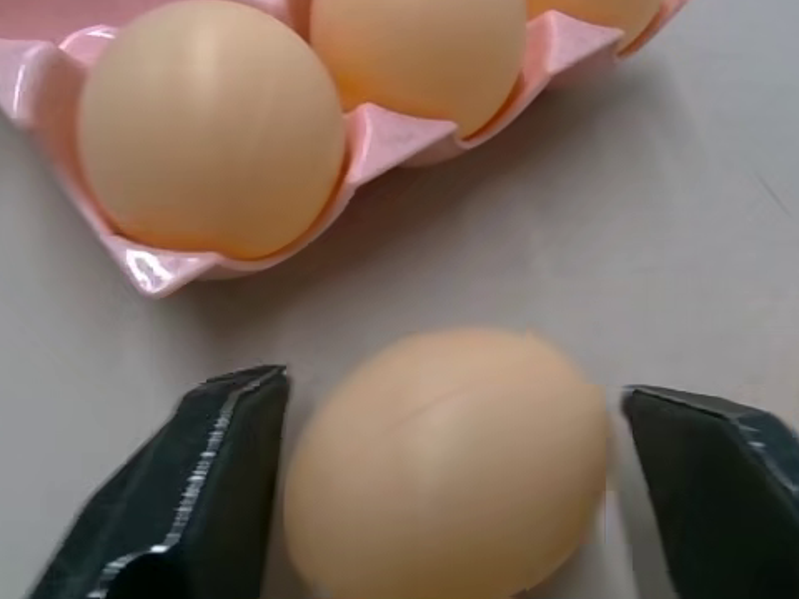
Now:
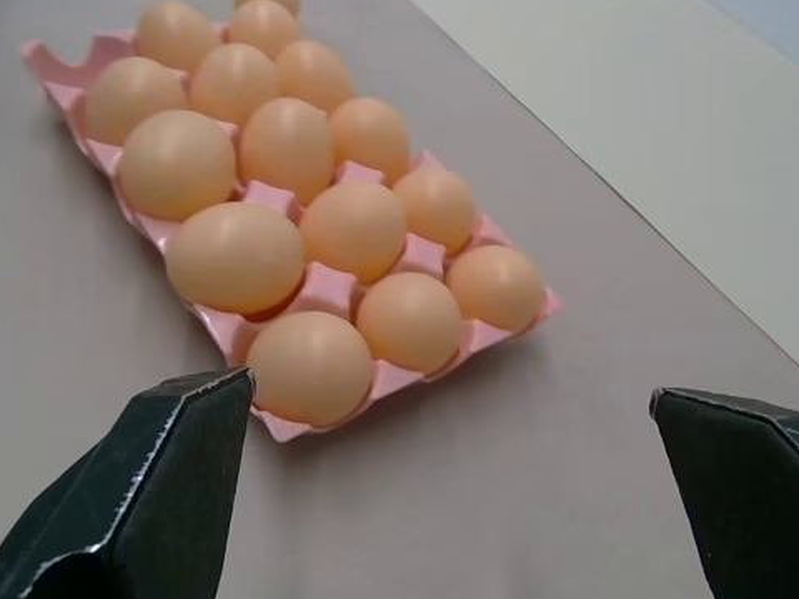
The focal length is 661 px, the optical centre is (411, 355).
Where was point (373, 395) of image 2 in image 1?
[354, 176]
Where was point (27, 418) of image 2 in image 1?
out of view
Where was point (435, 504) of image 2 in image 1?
hidden
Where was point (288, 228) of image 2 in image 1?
out of view
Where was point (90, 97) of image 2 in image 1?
out of view
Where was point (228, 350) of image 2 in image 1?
[27, 119]
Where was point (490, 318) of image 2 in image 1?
[580, 7]
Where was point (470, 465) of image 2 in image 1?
[564, 301]
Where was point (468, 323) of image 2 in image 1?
[539, 23]
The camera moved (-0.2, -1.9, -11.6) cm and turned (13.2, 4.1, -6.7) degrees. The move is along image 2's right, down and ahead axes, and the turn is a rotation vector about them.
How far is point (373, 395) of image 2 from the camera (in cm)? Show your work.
In image 1: (354, 176)
Lens distortion: small
With the camera's turn undone = (354, 176) rotated by (-13.2, -4.1, 6.7) degrees = (321, 324)
Parallax in y = 324 - 395 = -71 px
Pixels from centre = 324 - 355 = -31 px
Depth = (focal length × move down - pixels from centre × move ahead) / parallax = (661 × (-1.9) - (-31) × (-11.6)) / (-71) = (-1255.9 - 359.6) / (-71) = -1615.5 / (-71) = 22.8 cm
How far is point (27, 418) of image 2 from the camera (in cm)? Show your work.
In image 1: out of view, so can't triangulate
Estimated depth ≈ 21.6 cm
